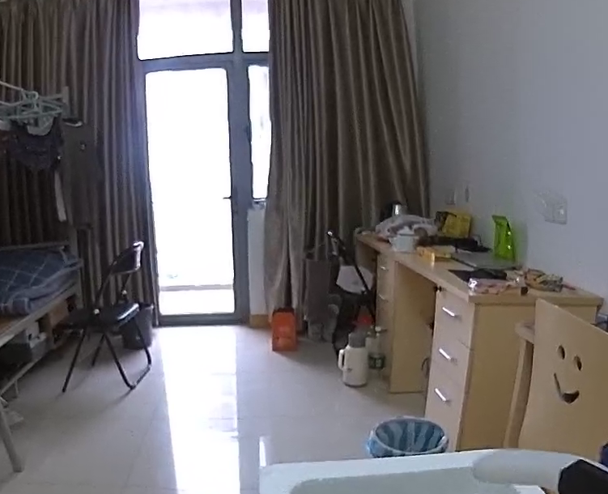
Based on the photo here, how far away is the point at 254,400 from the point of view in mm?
2384

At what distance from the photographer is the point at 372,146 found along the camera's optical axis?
11.511 feet

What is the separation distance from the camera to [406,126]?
3496mm

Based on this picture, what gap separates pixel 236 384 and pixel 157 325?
1.257m

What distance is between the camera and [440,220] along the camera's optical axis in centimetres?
286.7

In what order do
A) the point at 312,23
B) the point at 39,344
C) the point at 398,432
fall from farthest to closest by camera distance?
the point at 312,23 > the point at 39,344 > the point at 398,432

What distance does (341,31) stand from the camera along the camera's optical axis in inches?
134.11

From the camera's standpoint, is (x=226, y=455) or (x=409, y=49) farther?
(x=409, y=49)

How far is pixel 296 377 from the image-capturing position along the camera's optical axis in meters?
2.700

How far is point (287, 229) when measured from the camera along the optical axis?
347.7 centimetres

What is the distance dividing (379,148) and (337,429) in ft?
6.941

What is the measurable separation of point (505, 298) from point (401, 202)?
6.709 feet

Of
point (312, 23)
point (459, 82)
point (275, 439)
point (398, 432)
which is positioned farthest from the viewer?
point (312, 23)

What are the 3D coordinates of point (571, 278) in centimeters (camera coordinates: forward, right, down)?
(181.0, 108.3, 7.0)

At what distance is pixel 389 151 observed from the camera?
3.519 meters

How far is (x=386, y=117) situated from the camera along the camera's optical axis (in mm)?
3500

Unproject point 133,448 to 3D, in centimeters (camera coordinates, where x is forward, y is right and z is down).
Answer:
(186.5, -70.8, 82.5)

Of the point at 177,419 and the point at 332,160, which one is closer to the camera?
the point at 177,419

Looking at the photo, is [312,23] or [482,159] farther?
[312,23]

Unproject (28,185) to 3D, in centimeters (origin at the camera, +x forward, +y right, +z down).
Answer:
(326.6, -197.9, -53.6)

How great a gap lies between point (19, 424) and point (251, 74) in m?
2.804

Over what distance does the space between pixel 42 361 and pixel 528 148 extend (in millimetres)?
3024

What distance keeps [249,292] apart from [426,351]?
63.00 inches
